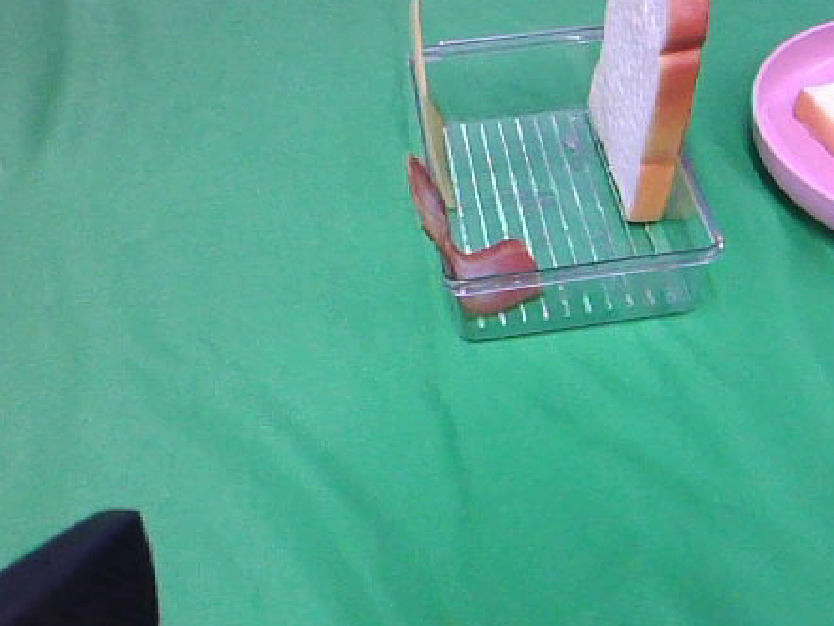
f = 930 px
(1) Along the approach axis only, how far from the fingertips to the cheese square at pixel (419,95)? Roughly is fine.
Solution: 0.40 metres.
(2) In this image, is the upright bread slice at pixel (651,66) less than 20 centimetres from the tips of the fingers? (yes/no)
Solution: No.
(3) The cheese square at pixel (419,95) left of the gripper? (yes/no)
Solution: Yes.
